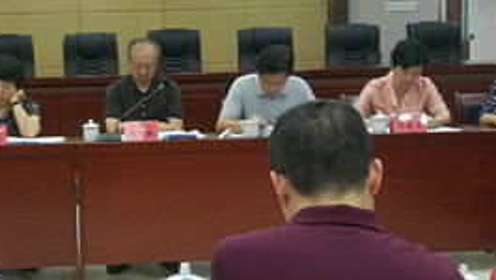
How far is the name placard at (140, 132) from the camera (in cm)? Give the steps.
Edge pixels: (121, 131), (159, 130)
Actual span ≈ 19.8 cm
Span in the image = sqrt((159 - 121)^2 + (131 - 130)^2) = 38 px
Focal length ≈ 1020 px
Depth = focal length * actual span / span in the image = 1020 * 19.8 / 38 = 531.5 cm
